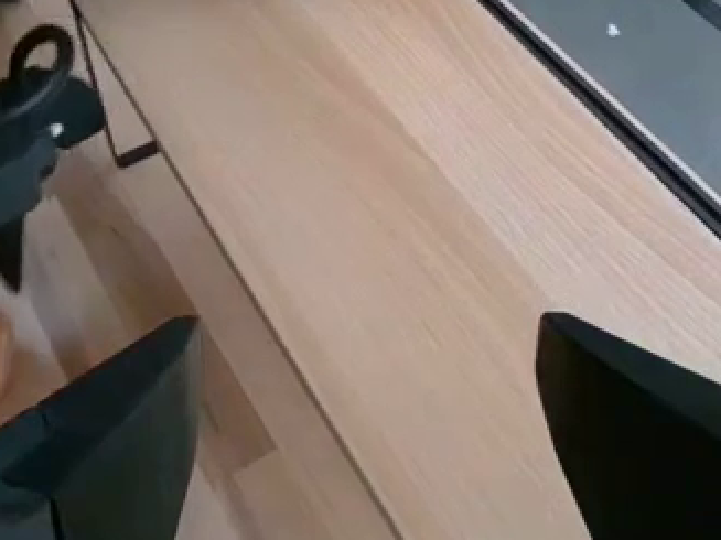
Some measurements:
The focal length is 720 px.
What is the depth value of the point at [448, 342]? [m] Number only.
0.31

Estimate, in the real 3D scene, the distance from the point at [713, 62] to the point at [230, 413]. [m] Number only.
1.79

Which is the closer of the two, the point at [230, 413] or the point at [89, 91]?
point at [89, 91]

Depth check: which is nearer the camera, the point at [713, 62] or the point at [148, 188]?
point at [148, 188]

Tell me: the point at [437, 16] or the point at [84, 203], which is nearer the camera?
point at [437, 16]

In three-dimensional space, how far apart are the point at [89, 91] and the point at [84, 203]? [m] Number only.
0.20

